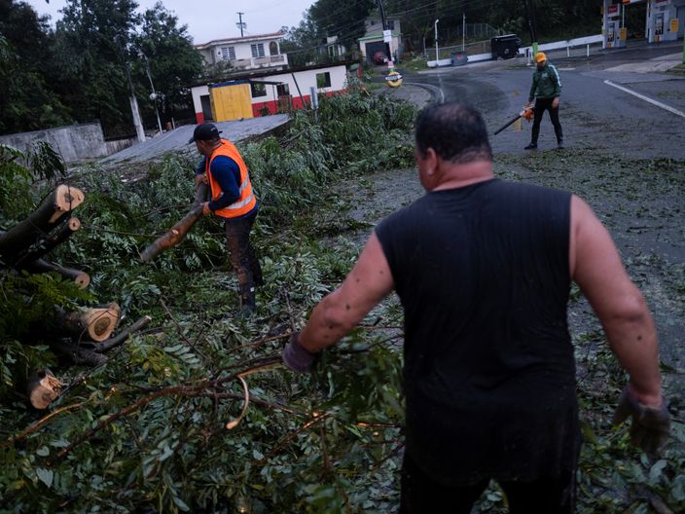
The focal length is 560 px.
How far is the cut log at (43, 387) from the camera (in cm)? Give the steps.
Edge pixels: (57, 377), (31, 405)
True size ~ 24.0 cm
Size in the image = sqrt((57 - 31)**2 + (405 - 377)**2) = 38 px
Depth = focal length * true size / size in the image = 560 * 24.0 / 38 = 353.7 cm
